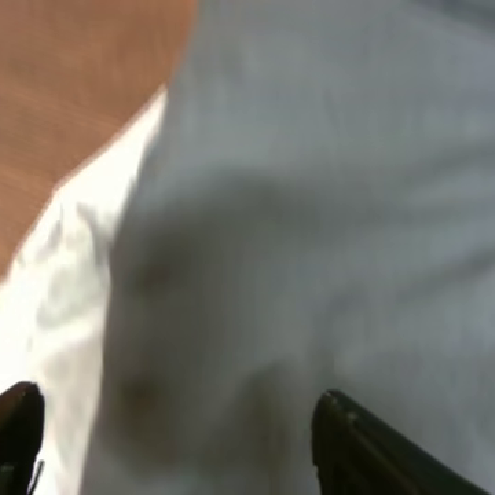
How much left-right adjustment before the fingers are lined up with the grey fabric @ (365, 249)? Measure in millimetres.
right 79
Report the depth value at the grey fabric @ (365, 249). Measure in millimetres. Digits only.
190
